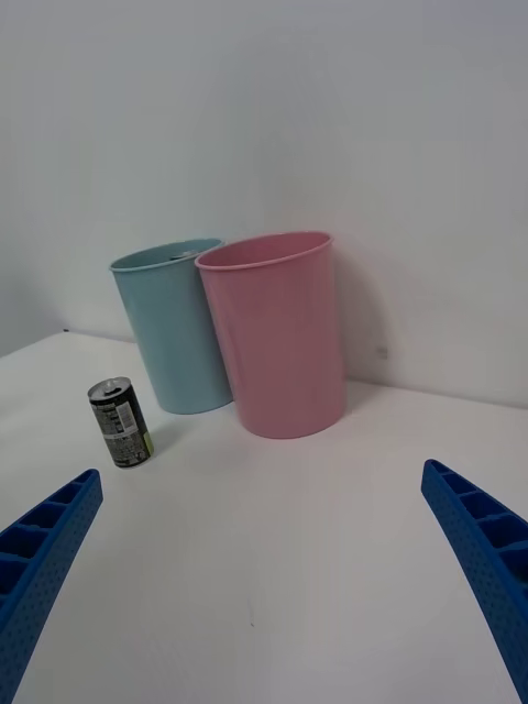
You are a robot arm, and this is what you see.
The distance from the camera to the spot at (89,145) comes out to 77.8 centimeters.
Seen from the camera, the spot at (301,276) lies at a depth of 45.0 centimeters.
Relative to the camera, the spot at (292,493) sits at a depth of 44.8 centimeters.
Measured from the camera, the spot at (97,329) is 104.1 centimeters away.
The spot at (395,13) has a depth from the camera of 42.0 centimeters.
